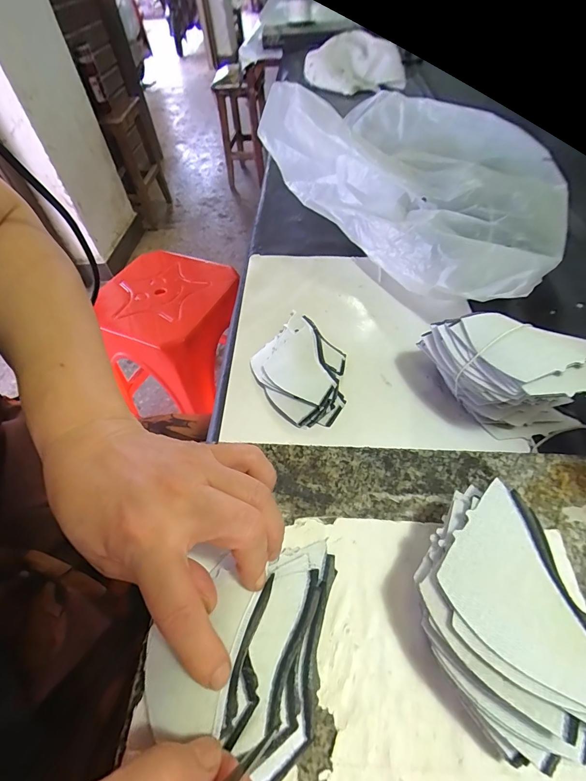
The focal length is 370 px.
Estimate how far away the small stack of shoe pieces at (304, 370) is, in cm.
35.7
